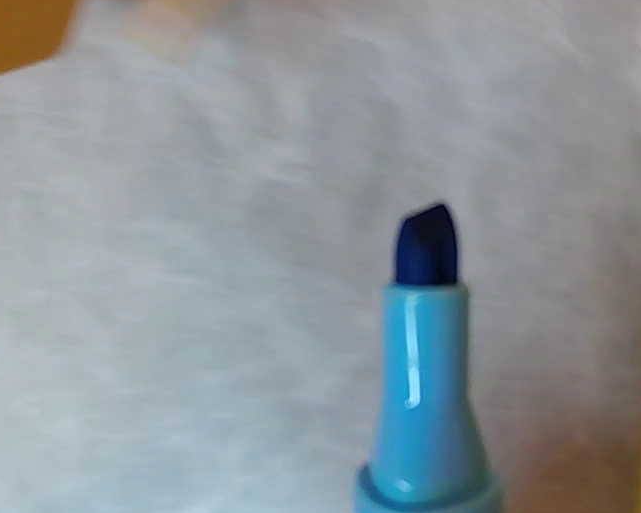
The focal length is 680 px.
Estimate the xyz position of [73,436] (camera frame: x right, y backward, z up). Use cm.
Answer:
(-6.0, -14.9, -4.3)

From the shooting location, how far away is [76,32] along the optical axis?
17.5 centimetres

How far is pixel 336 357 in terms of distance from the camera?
128mm

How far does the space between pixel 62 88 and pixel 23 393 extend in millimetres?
82

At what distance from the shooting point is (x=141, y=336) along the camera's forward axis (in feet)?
0.478

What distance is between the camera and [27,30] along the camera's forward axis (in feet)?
0.286

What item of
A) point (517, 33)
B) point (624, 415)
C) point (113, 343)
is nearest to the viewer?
point (624, 415)

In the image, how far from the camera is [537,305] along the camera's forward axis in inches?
4.55

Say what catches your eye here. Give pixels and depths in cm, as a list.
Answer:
- blue marker [419,412]: 5.7 cm

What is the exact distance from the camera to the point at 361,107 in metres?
0.136

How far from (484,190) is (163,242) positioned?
71 millimetres

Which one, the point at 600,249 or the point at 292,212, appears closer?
the point at 600,249

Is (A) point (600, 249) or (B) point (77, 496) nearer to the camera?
(A) point (600, 249)

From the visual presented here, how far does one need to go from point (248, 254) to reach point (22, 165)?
0.080 metres

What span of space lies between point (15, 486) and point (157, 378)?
2.27 inches

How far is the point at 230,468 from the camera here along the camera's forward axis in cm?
13.2

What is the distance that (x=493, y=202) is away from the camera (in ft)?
0.401

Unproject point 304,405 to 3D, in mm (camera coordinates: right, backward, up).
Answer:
(-3, -129, -29)
